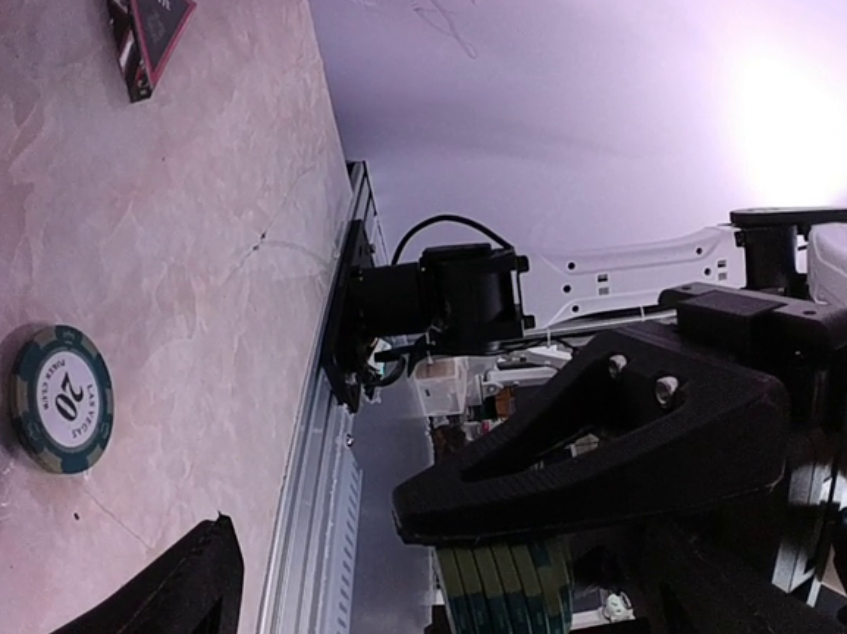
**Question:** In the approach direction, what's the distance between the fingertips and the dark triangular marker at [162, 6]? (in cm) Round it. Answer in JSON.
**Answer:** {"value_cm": 13}

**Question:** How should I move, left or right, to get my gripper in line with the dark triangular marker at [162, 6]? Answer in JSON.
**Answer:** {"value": "left"}

